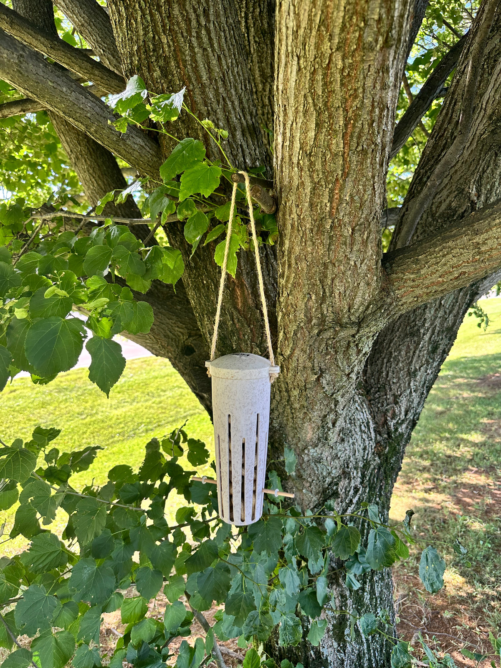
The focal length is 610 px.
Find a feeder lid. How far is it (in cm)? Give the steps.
Location: (241, 367)
Endpoints: (206, 366), (279, 367)
Size in pixels = √((279 - 206)² + (367 - 366)²) = 73 px
True size ≈ 8.2 cm
Depth = focal length × true size / size in pixels = 610 × 8.2 / 73 = 68.5 cm
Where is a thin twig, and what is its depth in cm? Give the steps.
Location: (98, 217)
Endpoints: (31, 214), (175, 220)
Size in pixels = √((175 - 31)² + (220 - 214)²) = 144 px
True size ≈ 18.4 cm
Depth = focal length × true size / size in pixels = 610 × 18.4 / 144 = 77.9 cm
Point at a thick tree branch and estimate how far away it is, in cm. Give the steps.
Location: (426, 97)
Endpoints: (389, 156), (467, 33)
Size in pixels = √((467 - 389)² + (156 - 33)²) = 146 px
True size ≈ 25.0 cm
Depth = focal length × true size / size in pixels = 610 × 25.0 / 146 = 104.5 cm
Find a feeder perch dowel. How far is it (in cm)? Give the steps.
Location: (264, 492)
Endpoints: (192, 478), (293, 496)
Size in pixels = √((293 - 192)² + (496 - 478)²) = 103 px
True size ≈ 13.6 cm
Depth = focal length × true size / size in pixels = 610 × 13.6 / 103 = 80.5 cm
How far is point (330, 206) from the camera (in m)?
0.689
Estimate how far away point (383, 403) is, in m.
1.026
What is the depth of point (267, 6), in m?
0.998
